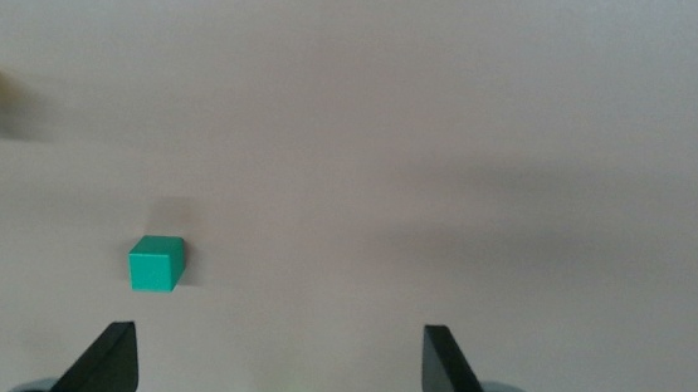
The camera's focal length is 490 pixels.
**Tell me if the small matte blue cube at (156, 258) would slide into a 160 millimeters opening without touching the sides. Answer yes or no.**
yes

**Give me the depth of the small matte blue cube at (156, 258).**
557 millimeters

